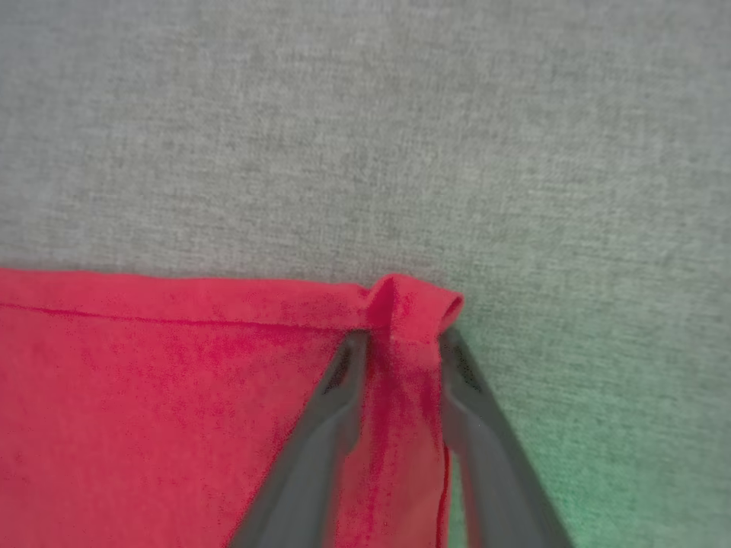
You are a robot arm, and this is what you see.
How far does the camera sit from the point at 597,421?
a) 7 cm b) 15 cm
a) 7 cm
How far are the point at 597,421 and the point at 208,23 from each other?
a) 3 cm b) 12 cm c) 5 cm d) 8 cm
b) 12 cm
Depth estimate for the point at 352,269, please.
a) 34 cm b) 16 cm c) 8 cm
c) 8 cm
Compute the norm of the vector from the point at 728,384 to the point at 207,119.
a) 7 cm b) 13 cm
b) 13 cm
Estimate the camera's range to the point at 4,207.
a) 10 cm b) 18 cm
a) 10 cm
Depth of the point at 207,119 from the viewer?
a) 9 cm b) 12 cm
a) 9 cm
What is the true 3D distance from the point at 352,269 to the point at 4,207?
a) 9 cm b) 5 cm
a) 9 cm
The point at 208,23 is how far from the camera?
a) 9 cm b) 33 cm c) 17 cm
a) 9 cm
